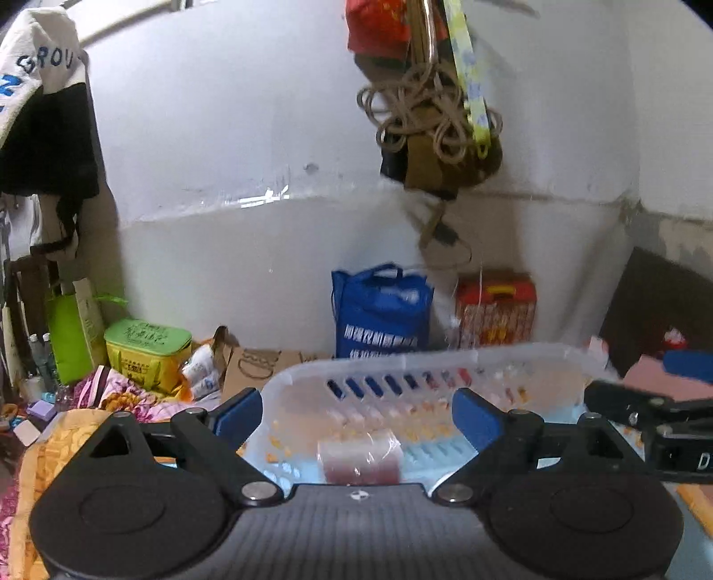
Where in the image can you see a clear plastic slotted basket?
(446, 366)

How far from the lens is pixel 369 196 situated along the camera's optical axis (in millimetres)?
849

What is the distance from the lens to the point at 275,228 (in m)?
0.858

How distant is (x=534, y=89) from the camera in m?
0.729

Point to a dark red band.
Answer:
(361, 460)

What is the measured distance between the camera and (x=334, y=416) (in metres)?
0.279

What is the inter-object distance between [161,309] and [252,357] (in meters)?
0.335

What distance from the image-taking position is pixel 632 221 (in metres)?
0.896

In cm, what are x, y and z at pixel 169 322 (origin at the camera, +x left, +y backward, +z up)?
(58.7, -93.2, -1.8)

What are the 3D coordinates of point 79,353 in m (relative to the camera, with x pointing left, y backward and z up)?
(0.797, -0.709, -0.104)

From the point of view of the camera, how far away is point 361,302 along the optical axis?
0.826m

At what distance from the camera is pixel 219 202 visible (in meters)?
0.816

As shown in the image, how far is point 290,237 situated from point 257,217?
10.7 cm

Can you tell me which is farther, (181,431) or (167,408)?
(167,408)

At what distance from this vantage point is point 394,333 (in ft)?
2.702

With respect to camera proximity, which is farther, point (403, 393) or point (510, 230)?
point (510, 230)

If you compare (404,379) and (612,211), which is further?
(612,211)

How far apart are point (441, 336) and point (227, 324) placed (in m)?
0.663

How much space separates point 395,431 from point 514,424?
21.5 cm
